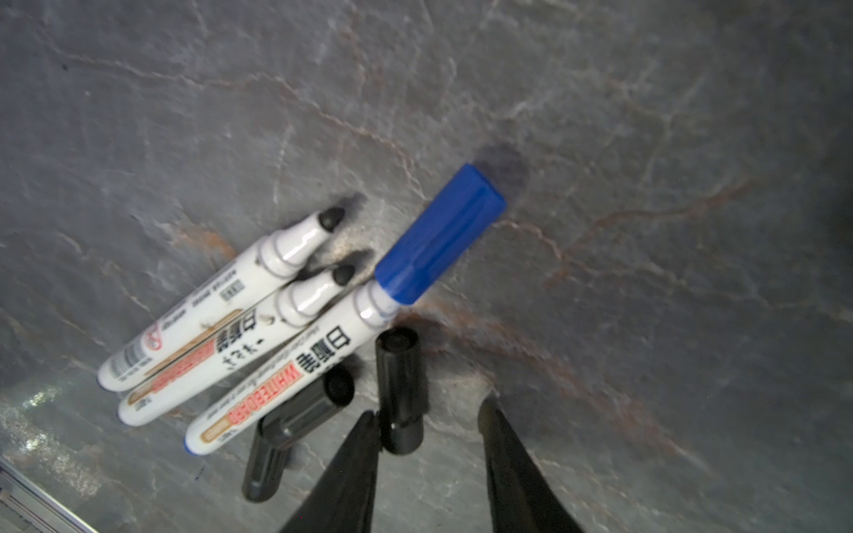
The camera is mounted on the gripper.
Distance from the fingertips to the blue cap seen at (439, 236): 6.1 cm.
I need to move sideways to line up with the black pen cap seen at (399, 387), and the move is 0.8 cm left.
For pointing at the black pen cap seen at (399, 387), the required shift in the wrist image is up.
